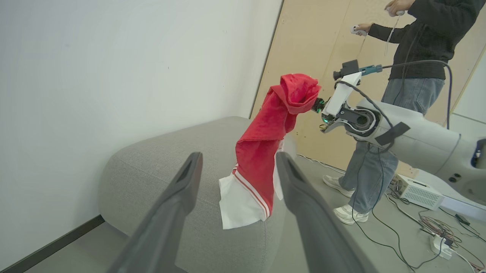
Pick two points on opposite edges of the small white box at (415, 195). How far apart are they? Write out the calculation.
Real span ≈ 19.0 cm
Edge pixels: (412, 203), (421, 182)
Span in the image = √((421 - 412)² + (203 - 182)²) = 23 px
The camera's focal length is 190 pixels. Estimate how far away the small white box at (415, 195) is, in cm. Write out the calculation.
Distance = focal length × real span / span in the image = 190 × 19.0 / 23 = 157.0 cm
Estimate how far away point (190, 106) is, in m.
0.896
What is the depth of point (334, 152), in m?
1.691
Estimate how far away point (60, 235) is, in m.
0.532
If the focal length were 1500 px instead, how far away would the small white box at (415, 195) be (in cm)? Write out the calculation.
Distance = focal length × real span / span in the image = 1500 × 19.0 / 23 = 1239.1 cm
